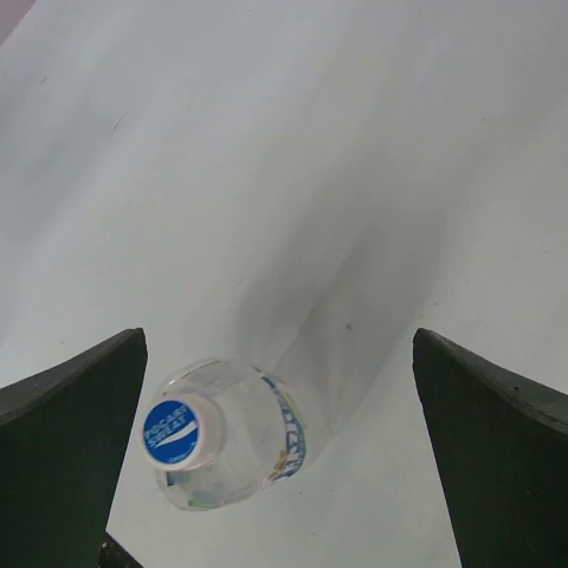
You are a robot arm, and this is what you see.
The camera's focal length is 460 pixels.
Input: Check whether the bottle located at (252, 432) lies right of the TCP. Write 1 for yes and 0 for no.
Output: 0
